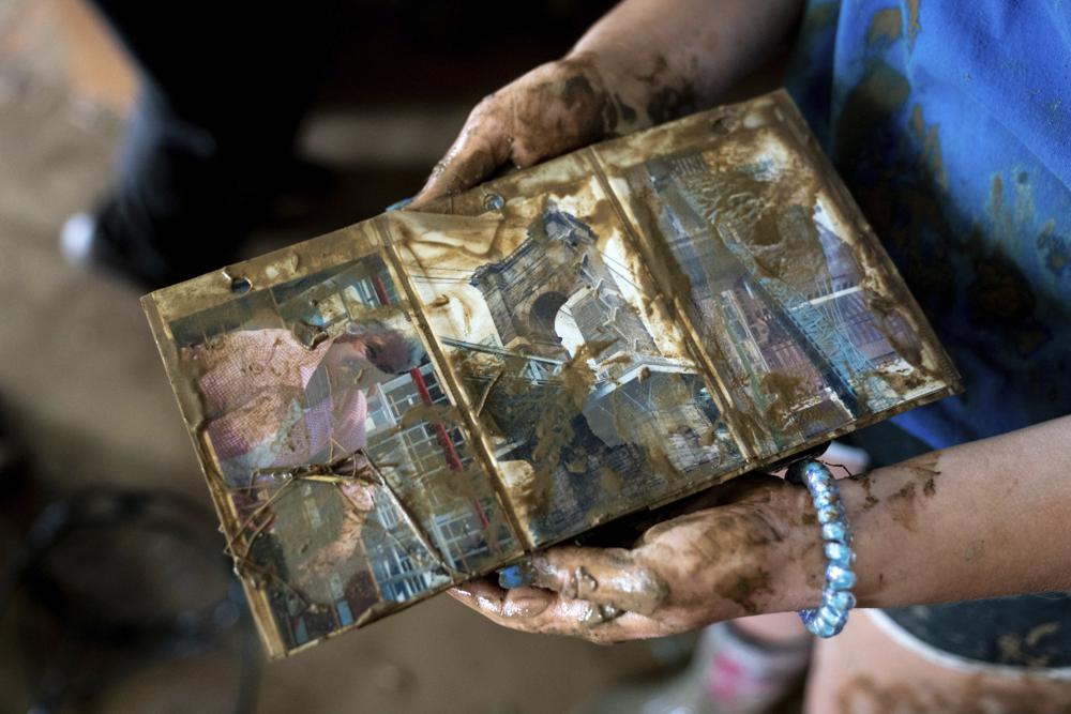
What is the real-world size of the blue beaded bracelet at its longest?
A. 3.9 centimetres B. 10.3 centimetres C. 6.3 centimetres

C. 6.3 centimetres

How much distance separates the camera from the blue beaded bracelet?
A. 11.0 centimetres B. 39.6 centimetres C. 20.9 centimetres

B. 39.6 centimetres

